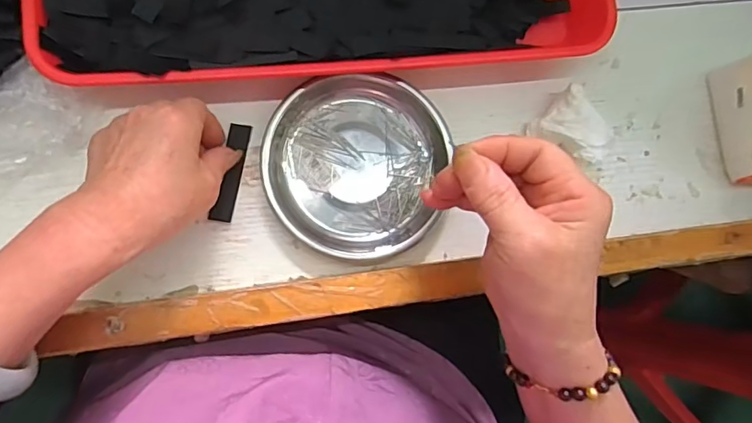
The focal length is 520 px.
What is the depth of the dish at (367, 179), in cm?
36.9
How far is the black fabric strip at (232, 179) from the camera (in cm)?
36.5
